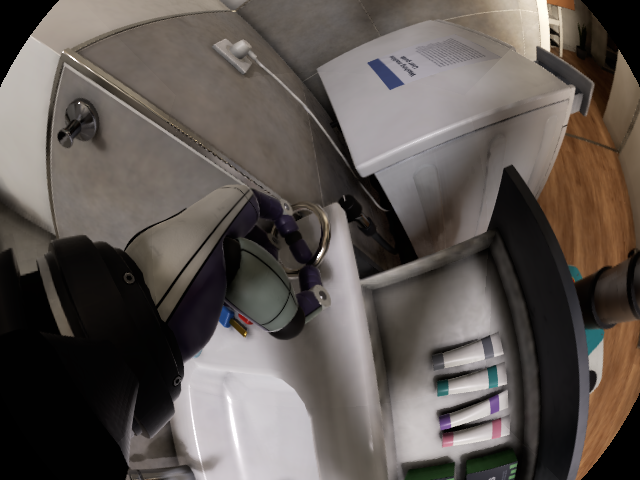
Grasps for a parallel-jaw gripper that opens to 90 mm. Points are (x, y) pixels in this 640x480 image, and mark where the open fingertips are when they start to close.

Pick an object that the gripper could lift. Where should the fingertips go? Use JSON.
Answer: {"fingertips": [[472, 394], [475, 365]]}

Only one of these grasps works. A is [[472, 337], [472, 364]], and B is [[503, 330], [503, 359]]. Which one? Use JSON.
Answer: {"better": "A", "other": "slips"}

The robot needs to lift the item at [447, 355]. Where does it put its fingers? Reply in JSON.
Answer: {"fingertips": [[468, 337], [469, 367]]}

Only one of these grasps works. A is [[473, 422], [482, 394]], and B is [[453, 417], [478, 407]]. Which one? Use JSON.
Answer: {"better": "A", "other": "too_narrow"}

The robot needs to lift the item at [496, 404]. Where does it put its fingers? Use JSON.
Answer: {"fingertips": [[473, 398], [477, 422]]}

